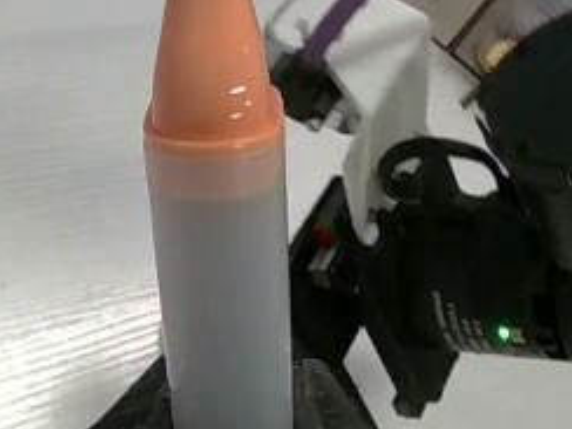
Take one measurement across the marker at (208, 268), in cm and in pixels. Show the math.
Actual span ≈ 1.3 cm
Edge pixels: (157, 271), (283, 266)
Span in the image = sqrt((283 - 157)^2 + (271 - 266)^2) = 126 px
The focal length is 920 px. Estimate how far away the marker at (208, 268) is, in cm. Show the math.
Distance from the camera = focal length * actual span / span in the image = 920 * 1.3 / 126 = 9.5 cm
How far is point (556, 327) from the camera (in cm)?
29.4
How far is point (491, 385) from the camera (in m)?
0.49
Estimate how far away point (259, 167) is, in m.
0.09
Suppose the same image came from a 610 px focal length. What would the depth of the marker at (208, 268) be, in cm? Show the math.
Distance from the camera = focal length * actual span / span in the image = 610 * 1.3 / 126 = 6.3 cm
